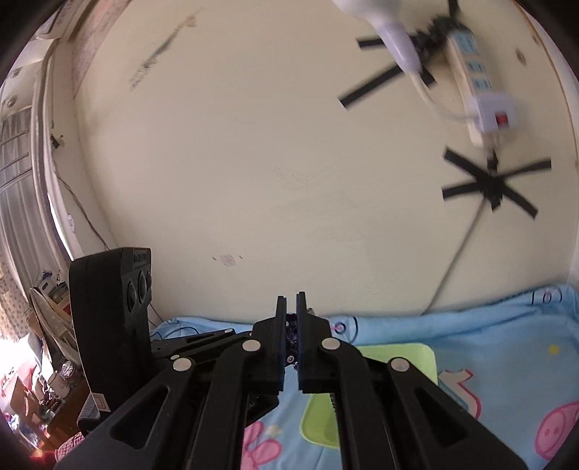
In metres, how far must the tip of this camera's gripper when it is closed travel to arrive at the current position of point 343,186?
0.229

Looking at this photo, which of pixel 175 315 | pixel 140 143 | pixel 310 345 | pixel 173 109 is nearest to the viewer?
pixel 310 345

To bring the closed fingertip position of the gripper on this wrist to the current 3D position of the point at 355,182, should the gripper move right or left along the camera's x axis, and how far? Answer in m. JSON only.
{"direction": "right", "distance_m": 0.090}

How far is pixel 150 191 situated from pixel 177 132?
0.614ft

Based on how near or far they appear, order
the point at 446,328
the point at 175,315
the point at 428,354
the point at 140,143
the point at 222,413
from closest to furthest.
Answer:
the point at 222,413 < the point at 428,354 < the point at 446,328 < the point at 140,143 < the point at 175,315

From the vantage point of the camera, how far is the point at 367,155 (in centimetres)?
27.3

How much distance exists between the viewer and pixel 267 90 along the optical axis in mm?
272

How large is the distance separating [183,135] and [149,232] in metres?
0.321

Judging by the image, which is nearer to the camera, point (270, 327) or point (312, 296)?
point (270, 327)

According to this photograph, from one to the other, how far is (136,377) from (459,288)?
1.399ft

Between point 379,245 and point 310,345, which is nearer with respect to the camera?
point 310,345

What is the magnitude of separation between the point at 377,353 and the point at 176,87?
605 millimetres

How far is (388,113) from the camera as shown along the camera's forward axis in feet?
0.768

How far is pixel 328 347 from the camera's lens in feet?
0.250

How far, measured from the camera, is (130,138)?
1.344 feet

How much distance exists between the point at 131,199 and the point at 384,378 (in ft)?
2.288

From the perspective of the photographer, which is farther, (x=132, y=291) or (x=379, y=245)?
(x=379, y=245)

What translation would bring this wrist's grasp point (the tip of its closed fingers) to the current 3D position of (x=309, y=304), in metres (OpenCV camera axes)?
(0.037, 0.080, 0.308)

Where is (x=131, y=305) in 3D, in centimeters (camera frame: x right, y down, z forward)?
(-7.3, 2.7, 8.1)

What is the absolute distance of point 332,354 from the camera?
0.237 ft

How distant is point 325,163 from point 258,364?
0.287 metres

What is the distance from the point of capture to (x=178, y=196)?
0.437m

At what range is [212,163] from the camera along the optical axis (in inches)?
14.47

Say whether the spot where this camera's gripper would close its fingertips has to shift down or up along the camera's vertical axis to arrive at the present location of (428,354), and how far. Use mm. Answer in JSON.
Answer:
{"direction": "down", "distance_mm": 120}

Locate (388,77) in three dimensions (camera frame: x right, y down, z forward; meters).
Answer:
(0.128, -0.223, 0.207)

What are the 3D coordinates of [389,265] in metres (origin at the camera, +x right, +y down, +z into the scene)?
(0.160, 0.030, 0.335)

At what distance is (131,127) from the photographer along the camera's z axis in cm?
39.2
